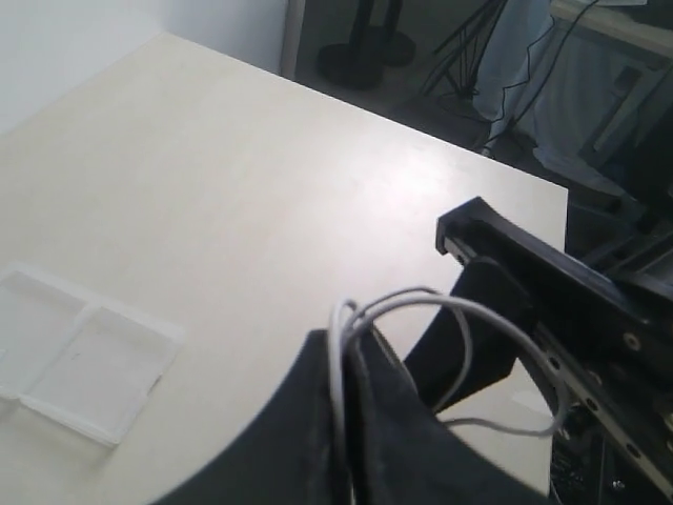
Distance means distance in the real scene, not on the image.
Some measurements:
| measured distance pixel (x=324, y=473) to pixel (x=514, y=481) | 0.9 inches |
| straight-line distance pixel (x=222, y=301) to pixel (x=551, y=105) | 76.7 inches |
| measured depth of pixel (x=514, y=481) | 2.5 inches |
